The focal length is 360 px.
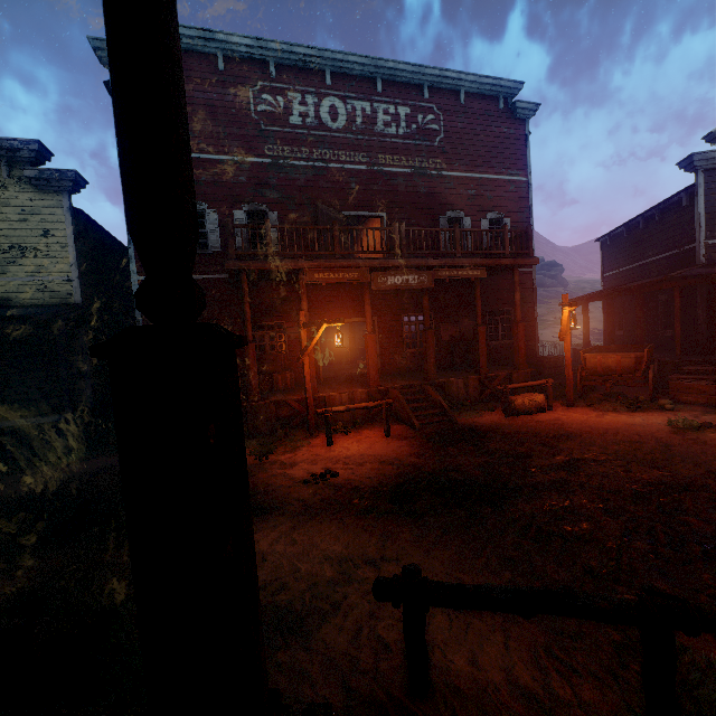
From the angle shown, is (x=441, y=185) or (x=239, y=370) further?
(x=441, y=185)

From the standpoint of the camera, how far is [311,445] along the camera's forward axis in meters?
8.90

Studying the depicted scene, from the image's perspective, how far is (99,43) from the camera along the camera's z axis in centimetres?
1080

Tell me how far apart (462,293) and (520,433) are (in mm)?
8011

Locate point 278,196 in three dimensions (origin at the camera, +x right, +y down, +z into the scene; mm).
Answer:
(-2856, -5772, 12781)

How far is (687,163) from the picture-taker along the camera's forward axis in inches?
509

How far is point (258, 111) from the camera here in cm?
1252

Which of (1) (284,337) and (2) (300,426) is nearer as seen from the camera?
(2) (300,426)

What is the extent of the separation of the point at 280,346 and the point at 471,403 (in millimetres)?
7051

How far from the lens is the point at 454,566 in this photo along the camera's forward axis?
3938mm

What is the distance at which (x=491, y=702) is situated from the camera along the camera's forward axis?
8.14 feet

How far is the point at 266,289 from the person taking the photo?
42.0ft

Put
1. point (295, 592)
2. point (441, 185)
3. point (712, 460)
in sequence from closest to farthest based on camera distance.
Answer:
point (295, 592) < point (712, 460) < point (441, 185)

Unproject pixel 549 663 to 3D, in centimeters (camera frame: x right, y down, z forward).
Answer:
(147, 234, 274)

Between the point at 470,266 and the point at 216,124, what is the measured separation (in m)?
9.79

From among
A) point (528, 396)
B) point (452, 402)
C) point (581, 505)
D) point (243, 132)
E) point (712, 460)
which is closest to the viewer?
point (581, 505)

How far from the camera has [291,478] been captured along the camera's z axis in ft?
22.5

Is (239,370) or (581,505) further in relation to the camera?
(239,370)

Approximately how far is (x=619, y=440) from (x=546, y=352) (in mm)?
22259

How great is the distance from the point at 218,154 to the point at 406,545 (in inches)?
519

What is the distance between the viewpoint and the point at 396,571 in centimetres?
391

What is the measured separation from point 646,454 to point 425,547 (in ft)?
17.0

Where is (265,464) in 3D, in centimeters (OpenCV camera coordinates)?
(-198, 230, 769)
